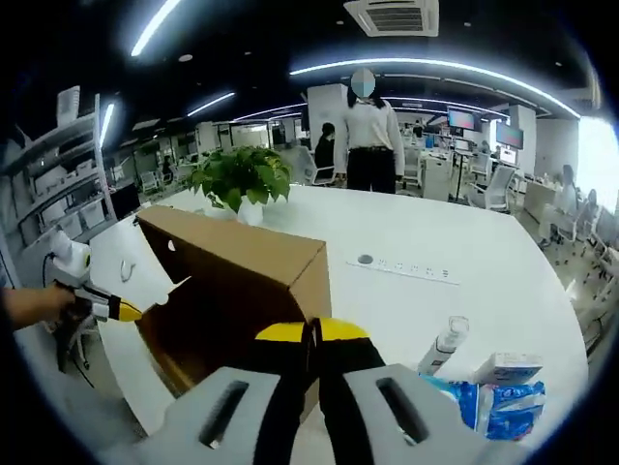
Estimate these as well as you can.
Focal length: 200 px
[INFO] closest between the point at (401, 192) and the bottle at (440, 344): the bottle at (440, 344)
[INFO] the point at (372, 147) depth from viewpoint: 1.33 m
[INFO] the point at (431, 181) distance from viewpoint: 2.49 m
